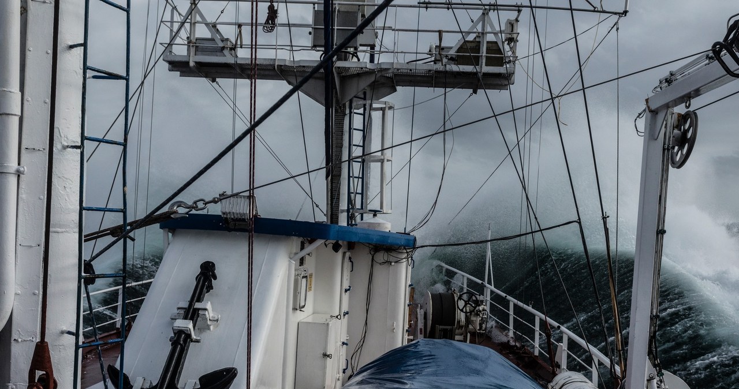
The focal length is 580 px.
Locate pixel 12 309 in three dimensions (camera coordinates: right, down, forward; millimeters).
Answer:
(-2034, 654, 3283)

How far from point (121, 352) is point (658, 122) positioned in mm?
4284

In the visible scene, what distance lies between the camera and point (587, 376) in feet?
60.7

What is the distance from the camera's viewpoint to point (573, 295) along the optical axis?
2192 cm

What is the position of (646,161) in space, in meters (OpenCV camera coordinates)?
(2.27, -0.27, 4.71)

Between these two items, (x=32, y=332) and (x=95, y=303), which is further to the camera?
(x=95, y=303)

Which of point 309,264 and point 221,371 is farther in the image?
point 309,264

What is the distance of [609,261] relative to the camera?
4863 millimetres

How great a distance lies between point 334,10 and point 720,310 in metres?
16.7

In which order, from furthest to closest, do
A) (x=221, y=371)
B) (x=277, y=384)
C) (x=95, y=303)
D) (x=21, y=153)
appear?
(x=95, y=303), (x=277, y=384), (x=221, y=371), (x=21, y=153)

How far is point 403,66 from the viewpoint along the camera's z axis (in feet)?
29.6

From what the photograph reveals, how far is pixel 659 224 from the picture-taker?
4.61 metres

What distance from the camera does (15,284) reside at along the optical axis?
3.26 m

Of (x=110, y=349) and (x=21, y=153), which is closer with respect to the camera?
(x=21, y=153)

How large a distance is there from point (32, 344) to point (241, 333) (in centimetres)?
188

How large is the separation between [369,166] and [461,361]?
5.81 metres

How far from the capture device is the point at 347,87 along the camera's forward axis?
30.7ft

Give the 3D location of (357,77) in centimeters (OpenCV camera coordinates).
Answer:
(-20, -188, 924)

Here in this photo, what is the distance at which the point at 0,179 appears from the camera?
10.1 ft

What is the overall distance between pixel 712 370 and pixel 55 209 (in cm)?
1616

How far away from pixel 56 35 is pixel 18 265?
4.32 feet

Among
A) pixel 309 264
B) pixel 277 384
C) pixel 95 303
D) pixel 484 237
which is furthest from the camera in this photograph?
pixel 484 237

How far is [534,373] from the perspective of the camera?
7961mm
